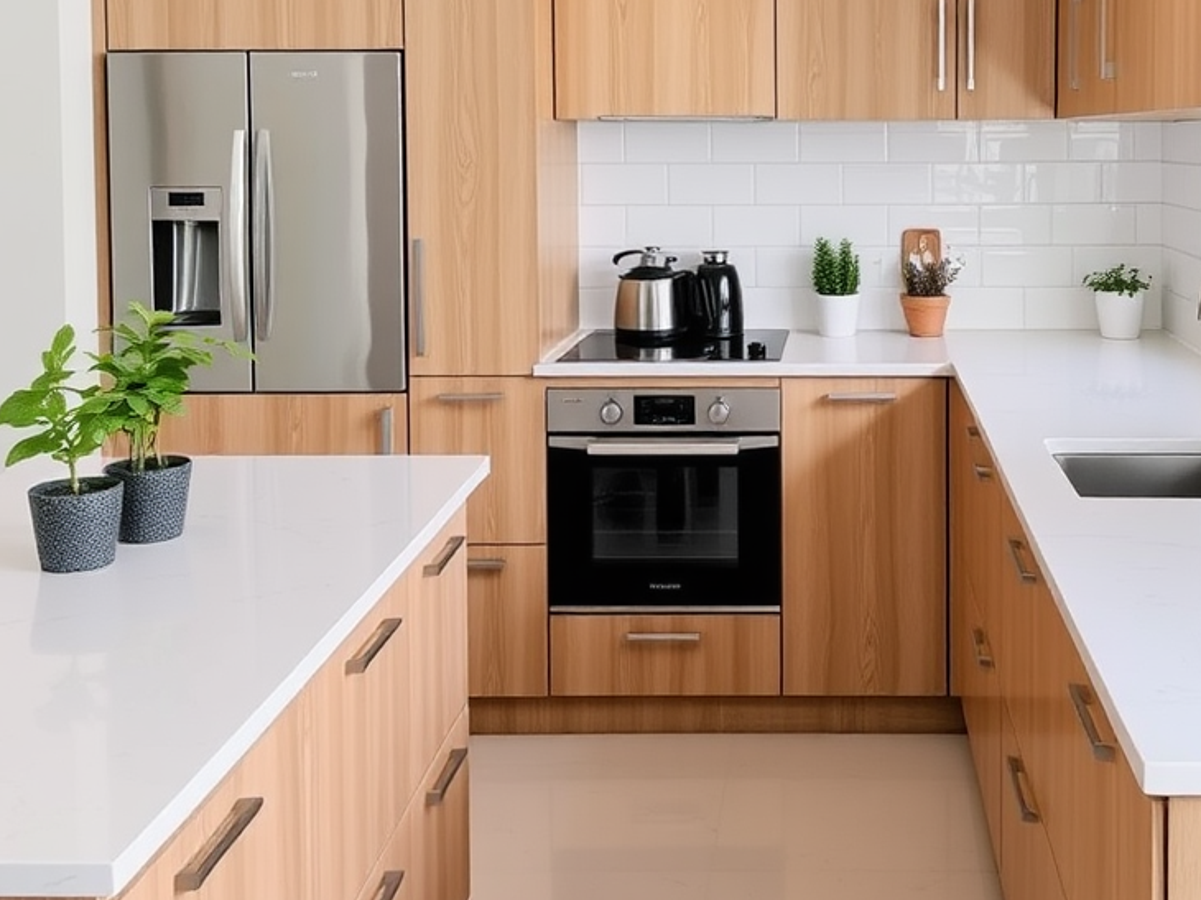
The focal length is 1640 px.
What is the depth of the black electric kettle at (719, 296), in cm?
417.2
